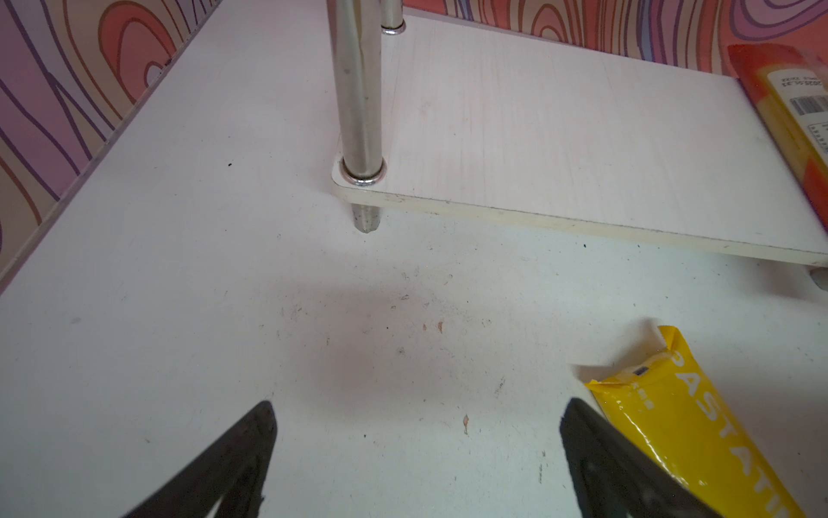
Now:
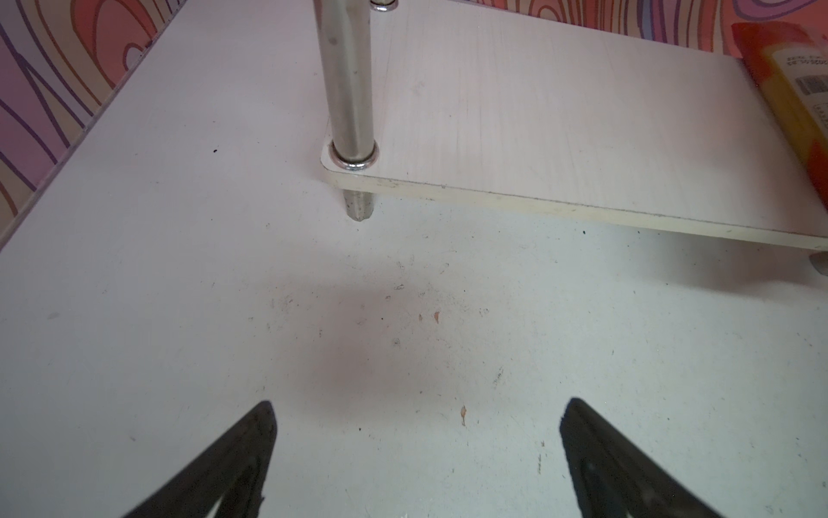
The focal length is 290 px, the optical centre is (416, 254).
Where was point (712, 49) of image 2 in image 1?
[710, 69]
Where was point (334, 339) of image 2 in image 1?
[341, 347]
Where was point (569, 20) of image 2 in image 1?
[571, 39]
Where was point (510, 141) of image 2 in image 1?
[512, 159]
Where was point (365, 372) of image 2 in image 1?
[370, 380]
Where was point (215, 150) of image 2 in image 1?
[229, 164]
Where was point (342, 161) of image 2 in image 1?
[352, 177]
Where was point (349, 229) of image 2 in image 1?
[356, 241]
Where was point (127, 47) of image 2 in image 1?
[148, 65]
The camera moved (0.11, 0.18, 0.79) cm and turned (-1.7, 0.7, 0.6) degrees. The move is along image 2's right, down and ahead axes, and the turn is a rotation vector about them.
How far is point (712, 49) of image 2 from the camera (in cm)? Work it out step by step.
Same point in image 1: (710, 69)
Lens distortion: small, but non-square pixels can throw off triangulation
Depth ≈ 44.4 cm
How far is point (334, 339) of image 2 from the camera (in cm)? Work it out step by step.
Same point in image 1: (341, 347)
Lens distortion: small
Corrected for the turn = (341, 347) rotated by (1.7, -0.7, -0.6) degrees = (339, 339)
Parallax in x = 339 − 334 = 5 px, too small to triangulate
Depth ≈ 20.3 cm
